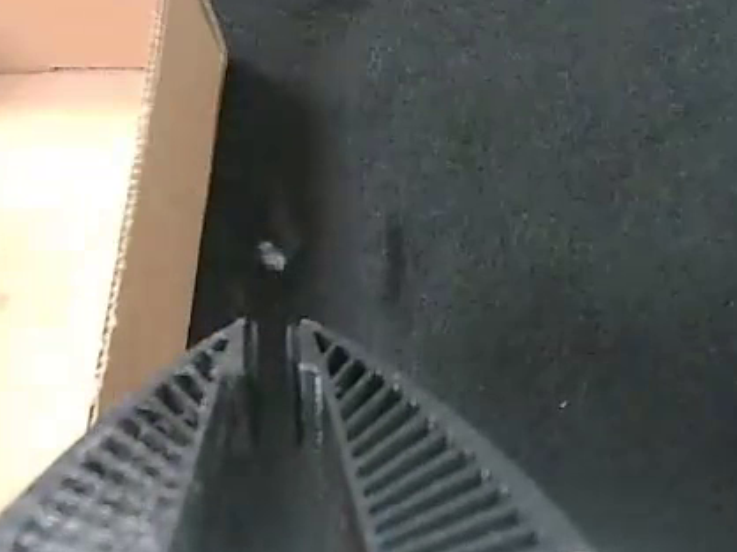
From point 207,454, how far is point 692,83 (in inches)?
6.24

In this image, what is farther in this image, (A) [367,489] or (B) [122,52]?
(B) [122,52]

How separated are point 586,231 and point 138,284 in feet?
0.345

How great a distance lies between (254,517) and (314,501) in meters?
0.014

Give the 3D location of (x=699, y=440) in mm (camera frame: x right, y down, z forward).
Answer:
(70, 35, 176)

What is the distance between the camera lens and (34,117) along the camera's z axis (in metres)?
0.224

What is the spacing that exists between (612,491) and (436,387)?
43 mm

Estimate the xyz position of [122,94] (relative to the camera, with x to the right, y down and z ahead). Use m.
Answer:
(-0.070, -0.052, 0.222)

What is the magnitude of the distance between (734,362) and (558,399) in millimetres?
38

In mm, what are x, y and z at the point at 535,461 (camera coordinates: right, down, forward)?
(36, 40, 179)

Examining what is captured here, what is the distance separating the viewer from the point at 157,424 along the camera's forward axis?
4.18 inches

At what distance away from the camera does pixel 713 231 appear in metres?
0.190

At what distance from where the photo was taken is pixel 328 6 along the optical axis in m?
0.227

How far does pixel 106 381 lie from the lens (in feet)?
0.451

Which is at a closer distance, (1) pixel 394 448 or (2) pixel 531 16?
(1) pixel 394 448

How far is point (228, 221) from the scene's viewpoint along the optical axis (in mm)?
208

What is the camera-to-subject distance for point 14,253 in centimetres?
21.1

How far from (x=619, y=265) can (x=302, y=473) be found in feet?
0.288

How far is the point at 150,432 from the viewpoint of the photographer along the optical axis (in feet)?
0.339

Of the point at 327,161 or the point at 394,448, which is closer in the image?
the point at 394,448

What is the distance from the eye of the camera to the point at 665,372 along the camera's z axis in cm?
18.2
